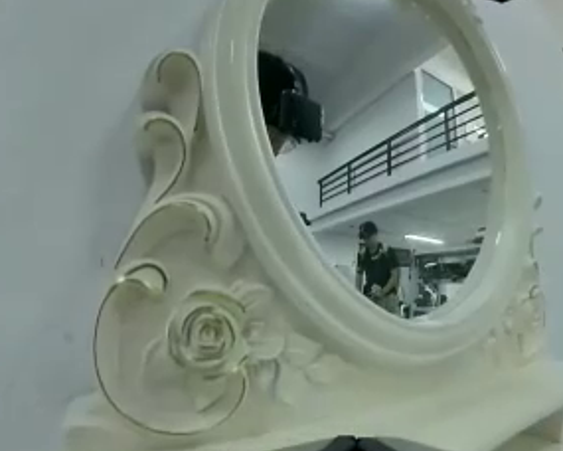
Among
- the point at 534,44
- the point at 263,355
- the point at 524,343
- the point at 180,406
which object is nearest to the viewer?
the point at 180,406

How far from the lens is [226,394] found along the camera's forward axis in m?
0.218

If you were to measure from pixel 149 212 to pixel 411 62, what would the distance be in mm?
464

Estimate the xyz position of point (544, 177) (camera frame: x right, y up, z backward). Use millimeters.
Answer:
(567, 141, -514)

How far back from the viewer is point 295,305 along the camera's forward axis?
252 millimetres

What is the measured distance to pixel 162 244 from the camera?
0.756 ft

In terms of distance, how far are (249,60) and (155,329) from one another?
23.6 centimetres

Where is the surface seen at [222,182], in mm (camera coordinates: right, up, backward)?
(-47, 34, -246)

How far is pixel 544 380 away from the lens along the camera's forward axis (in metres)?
0.292

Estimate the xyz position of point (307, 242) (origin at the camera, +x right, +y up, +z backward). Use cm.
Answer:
(2.2, -1.4, -25.8)

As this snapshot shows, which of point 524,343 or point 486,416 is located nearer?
point 486,416

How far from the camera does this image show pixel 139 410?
0.195 metres

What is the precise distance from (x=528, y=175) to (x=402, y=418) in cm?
48.8

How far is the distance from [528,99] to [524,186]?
0.293 metres

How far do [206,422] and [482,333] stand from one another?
353mm

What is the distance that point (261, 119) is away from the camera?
0.263 m

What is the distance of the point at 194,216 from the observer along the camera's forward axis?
23.4cm

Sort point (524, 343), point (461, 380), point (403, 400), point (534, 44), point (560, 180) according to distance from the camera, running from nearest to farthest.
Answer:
point (403, 400) < point (461, 380) < point (524, 343) < point (560, 180) < point (534, 44)

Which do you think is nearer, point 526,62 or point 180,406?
point 180,406

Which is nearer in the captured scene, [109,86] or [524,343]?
[109,86]

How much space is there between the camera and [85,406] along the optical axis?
0.626 ft

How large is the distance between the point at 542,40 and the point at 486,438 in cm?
123.8

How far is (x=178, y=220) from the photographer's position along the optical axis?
232 mm
